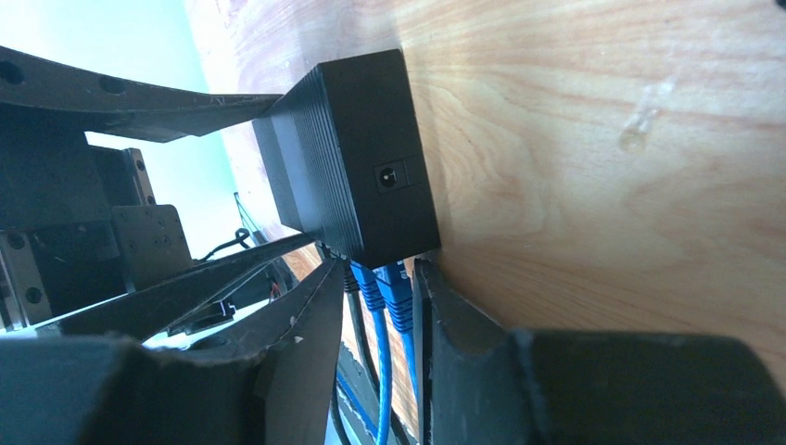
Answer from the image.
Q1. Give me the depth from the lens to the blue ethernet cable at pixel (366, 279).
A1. Around 16.2 centimetres

